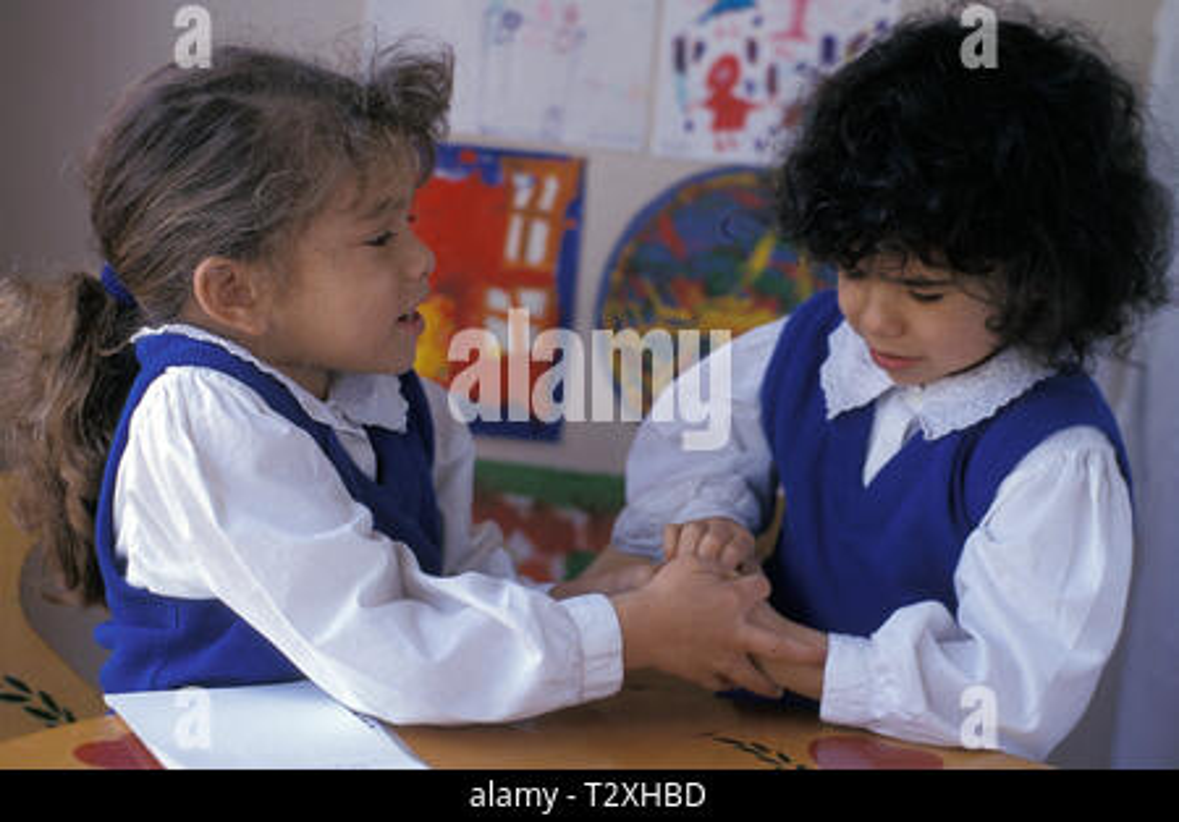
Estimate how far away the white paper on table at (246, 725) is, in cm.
84.8
